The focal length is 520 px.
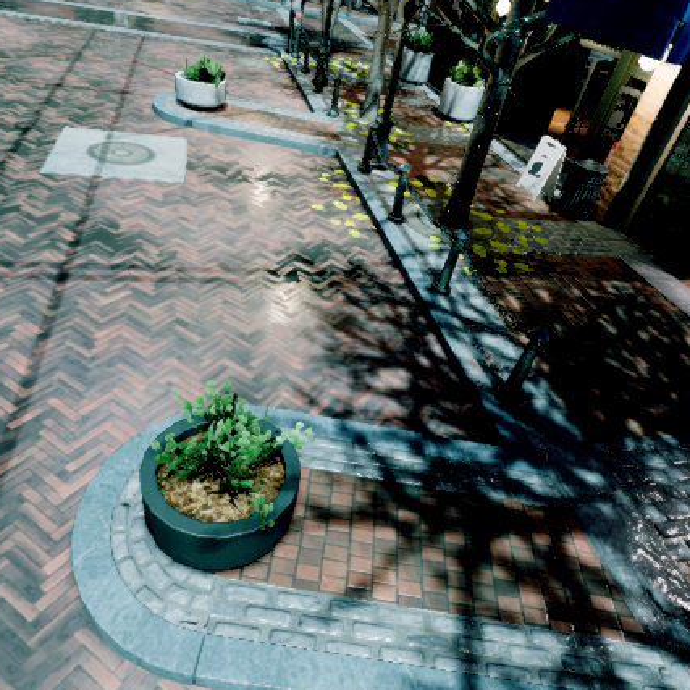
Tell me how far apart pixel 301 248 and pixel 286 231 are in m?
0.49

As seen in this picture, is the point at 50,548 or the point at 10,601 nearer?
the point at 10,601

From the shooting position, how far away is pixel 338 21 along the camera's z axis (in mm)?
25935

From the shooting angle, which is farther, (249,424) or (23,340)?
(23,340)

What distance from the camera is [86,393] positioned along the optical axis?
4.57 metres

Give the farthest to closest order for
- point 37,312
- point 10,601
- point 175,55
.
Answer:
1. point 175,55
2. point 37,312
3. point 10,601

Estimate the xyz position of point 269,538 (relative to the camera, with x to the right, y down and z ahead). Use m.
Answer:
(-0.49, 1.24, 3.25)

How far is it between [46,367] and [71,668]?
272 cm

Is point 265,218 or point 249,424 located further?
point 265,218

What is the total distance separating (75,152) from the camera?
853 cm

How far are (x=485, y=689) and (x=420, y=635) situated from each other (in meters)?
0.47

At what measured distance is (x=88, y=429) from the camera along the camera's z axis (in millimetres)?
4267

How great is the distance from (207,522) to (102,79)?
12277 mm

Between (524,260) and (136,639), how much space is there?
7.05 meters

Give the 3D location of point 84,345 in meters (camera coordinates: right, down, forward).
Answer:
(-2.55, 0.01, 5.05)

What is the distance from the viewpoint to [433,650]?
10.5ft

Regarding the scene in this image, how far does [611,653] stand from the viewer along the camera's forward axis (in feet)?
11.1

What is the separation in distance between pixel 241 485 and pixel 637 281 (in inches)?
289

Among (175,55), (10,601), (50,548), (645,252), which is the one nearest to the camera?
(10,601)

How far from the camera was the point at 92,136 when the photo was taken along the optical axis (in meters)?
9.20

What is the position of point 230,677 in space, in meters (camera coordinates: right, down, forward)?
(-0.66, 1.91, 2.88)

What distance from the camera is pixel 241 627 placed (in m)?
3.11

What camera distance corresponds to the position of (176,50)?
15.4 meters
